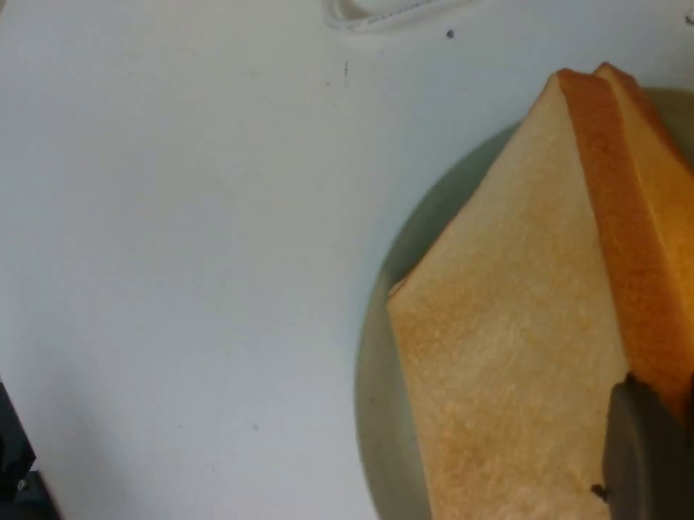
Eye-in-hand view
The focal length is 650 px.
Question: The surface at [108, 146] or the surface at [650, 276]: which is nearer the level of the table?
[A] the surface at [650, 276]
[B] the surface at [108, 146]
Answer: B

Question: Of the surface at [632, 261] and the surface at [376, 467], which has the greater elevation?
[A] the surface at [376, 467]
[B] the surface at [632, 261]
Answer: B

